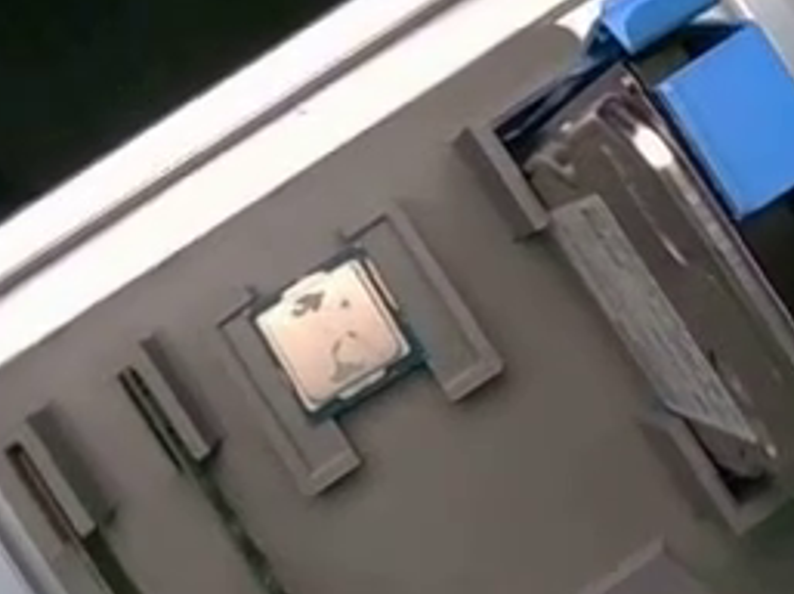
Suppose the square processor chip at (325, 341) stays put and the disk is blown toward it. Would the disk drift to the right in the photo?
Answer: No.
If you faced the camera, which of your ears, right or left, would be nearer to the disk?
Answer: Left.
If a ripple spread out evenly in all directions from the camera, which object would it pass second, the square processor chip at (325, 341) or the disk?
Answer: The square processor chip.
